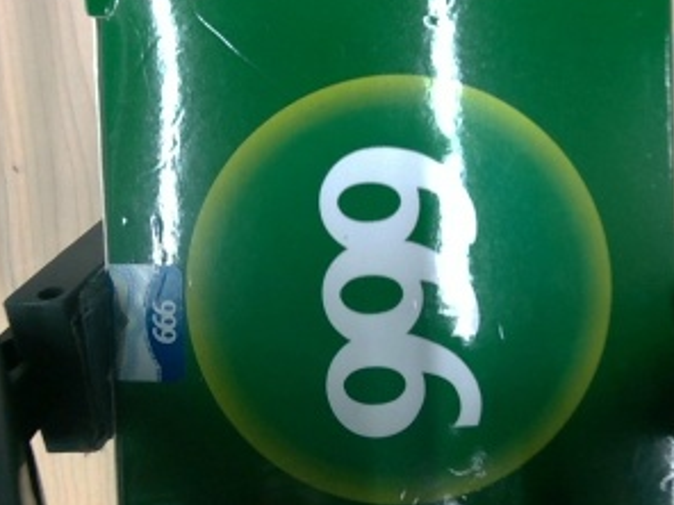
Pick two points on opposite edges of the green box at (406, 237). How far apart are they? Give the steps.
True span ≈ 8.5 cm
Endpoints: (108, 237), (672, 237)
Apparent span = 672 - 108 = 564 px
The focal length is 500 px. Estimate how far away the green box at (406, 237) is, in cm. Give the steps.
Depth = focal length · true span / apparent span = 500 · 8.5 / 564 = 7.5 cm
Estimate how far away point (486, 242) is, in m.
0.073
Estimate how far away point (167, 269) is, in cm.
7.4
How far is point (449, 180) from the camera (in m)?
0.072
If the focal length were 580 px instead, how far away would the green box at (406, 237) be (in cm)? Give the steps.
Depth = focal length · true span / apparent span = 580 · 8.5 / 564 = 8.7 cm
